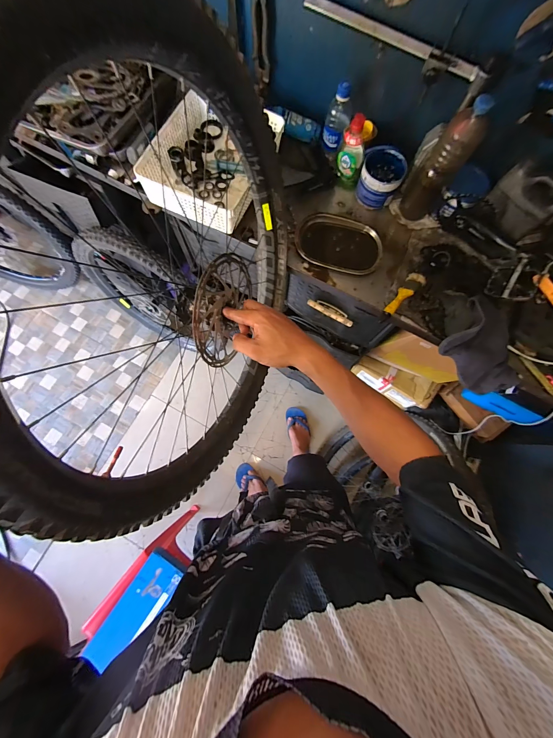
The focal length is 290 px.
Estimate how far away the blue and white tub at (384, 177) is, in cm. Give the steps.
Edge pixels: (390, 146), (373, 209)
Actual size ≈ 16.7 cm
Size in pixels = sqrt((390 - 373)^2 + (209 - 146)^2) = 65 px
Distance = focal length * actual size / size in pixels = 290 * 16.7 / 65 = 74.5 cm
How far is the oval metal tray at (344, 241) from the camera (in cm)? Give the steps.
Edge pixels: (295, 233), (381, 257)
Actual size ≈ 22.5 cm
Size in pixels = sqrt((381 - 295)^2 + (257 - 233)^2) = 89 px
Distance = focal length * actual size / size in pixels = 290 * 22.5 / 89 = 73.3 cm
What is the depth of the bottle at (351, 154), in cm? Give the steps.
Edge pixels: (363, 114), (341, 186)
Actual size ≈ 19.2 cm
Size in pixels = sqrt((363 - 341)^2 + (186 - 114)^2) = 75 px
Distance = focal length * actual size / size in pixels = 290 * 19.2 / 75 = 74.2 cm
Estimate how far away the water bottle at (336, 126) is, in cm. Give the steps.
Edge pixels: (349, 83), (326, 157)
Actual size ≈ 19.8 cm
Size in pixels = sqrt((349 - 326)^2 + (157 - 83)^2) = 77 px
Distance = focal length * actual size / size in pixels = 290 * 19.8 / 77 = 74.6 cm
